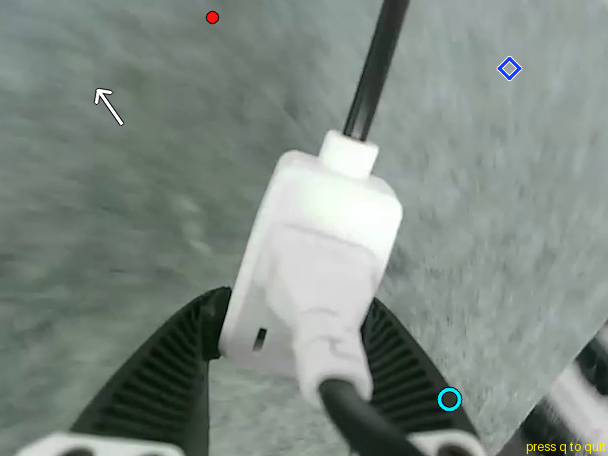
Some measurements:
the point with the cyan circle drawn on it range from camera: 8.6 centimetres
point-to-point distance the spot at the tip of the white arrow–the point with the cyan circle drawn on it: 15.0 centimetres
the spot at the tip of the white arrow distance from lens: 16.1 centimetres
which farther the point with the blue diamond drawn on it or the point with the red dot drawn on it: the point with the blue diamond drawn on it
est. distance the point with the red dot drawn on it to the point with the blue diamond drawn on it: 14.0 centimetres
